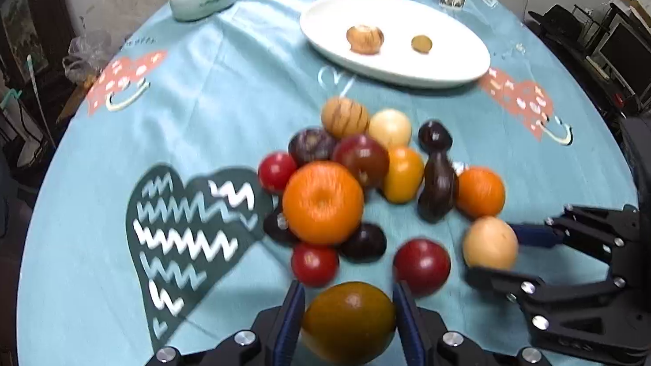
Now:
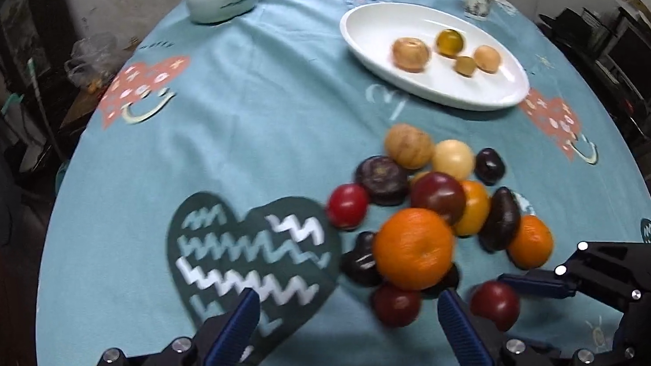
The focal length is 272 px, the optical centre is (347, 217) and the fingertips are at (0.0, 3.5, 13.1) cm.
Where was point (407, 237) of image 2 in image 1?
[306, 188]
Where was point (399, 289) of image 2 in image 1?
[308, 245]
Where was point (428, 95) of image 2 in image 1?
[377, 74]
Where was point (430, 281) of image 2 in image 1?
[334, 236]
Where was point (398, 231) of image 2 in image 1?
[301, 184]
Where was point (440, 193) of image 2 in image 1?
[356, 153]
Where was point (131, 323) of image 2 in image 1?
[92, 281]
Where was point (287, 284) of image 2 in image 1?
[213, 240]
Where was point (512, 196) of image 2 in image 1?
[448, 161]
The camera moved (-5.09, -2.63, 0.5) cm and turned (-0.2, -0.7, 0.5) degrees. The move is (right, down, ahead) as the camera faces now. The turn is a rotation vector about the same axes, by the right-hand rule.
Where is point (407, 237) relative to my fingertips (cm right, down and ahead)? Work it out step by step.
Match in image 1: (306, 188)
Lens distortion: small
Without the rotation = (306, 188) rotated by (0.2, 0.7, -0.5) degrees = (309, 187)
Parallax in x = 309 − 407 = -98 px
Pixels from centre = 309 − 347 = -38 px
Depth = (focal length × move right − pixels from centre × move ahead) ÷ parallax = (272 × (-5.09) − (-38) × 0.5) ÷ (-98) = (-1384.48 − (-19)) ÷ (-98) = -1365.48 ÷ (-98) = 13.9 cm
Right of the camera = (x − centre x) × depth ÷ focal length = (407 − 347) × 13.9 ÷ 272 = 3.1 cm
Down from the camera = (y − centre y) × depth ÷ focal length = (237 − 217) × 13.9 ÷ 272 = 1.0 cm
From the fingertips = (right, down, depth) − fingertips = (3.1, 1.0, 13.9) − (0.0, 3.5, 13.1) = (3.1, -2.5, 0.8) cm
Between the fingers? no
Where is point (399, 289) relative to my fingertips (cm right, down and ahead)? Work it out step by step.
Match in image 1: (308, 245)
Lens distortion: small
Without the rotation = (308, 245) rotated by (0.2, 0.7, -0.5) degrees = (312, 244)
Parallax in x = 312 − 399 = -87 px
Pixels from centre = 312 − 347 = -35 px
Depth = (focal length × move right − pixels from centre × move ahead) ÷ parallax = (272 × (-5.09) − (-35) × 0.5) ÷ (-87) = (-1384.48 − (-17.5)) ÷ (-87) = -1366.98 ÷ (-87) = 15.7 cm
Right of the camera ≈ 3.1 cm
Down from the camera ≈ 4.3 cm
From the fingertips = (right, down, depth) − fingertips = (3.1, 4.3, 15.7) − (0.0, 3.5, 13.1) = (3.1, 0.8, 2.6) cm
Between the fingers? no
